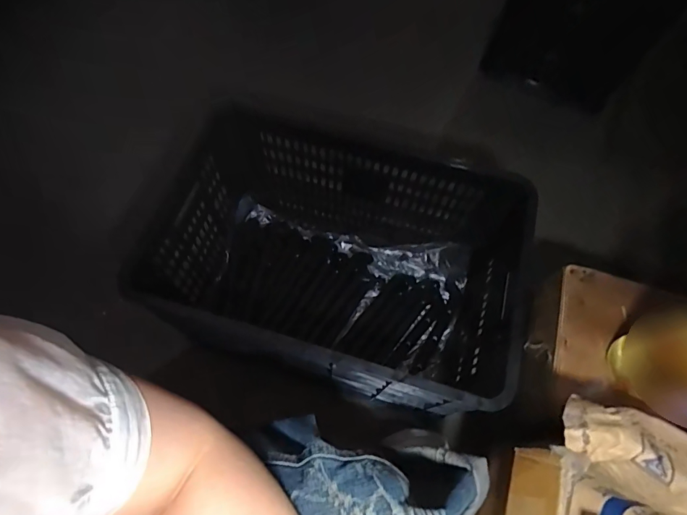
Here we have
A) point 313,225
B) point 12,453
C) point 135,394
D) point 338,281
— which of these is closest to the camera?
point 12,453

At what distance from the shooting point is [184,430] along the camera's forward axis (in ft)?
0.886

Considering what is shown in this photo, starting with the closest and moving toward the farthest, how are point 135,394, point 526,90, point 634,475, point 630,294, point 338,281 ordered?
point 135,394, point 634,475, point 630,294, point 338,281, point 526,90

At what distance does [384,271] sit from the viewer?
87.7 centimetres

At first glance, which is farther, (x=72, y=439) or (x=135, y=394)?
(x=135, y=394)

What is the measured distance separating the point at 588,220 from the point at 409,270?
1.729 ft

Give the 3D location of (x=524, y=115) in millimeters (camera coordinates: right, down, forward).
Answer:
(744, -585, 1670)

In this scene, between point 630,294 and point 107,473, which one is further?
point 630,294

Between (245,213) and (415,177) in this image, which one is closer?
(415,177)

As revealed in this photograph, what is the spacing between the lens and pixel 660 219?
95.6cm

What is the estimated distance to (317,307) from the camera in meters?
0.778

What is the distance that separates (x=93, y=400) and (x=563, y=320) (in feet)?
1.962

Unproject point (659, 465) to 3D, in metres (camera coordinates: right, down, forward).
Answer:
(0.319, 0.210, 0.410)

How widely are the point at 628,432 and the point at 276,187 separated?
721 millimetres

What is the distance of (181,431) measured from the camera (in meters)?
0.269

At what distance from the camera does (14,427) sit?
0.173 metres

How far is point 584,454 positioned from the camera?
0.418 m

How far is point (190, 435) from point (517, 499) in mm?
361

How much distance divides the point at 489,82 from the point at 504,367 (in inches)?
50.31

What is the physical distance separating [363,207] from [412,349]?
0.302 m

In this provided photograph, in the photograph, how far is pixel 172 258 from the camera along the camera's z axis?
64.3 cm

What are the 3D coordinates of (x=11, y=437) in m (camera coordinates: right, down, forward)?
(-0.140, 0.076, 0.172)

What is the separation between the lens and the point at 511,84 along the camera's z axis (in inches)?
60.63
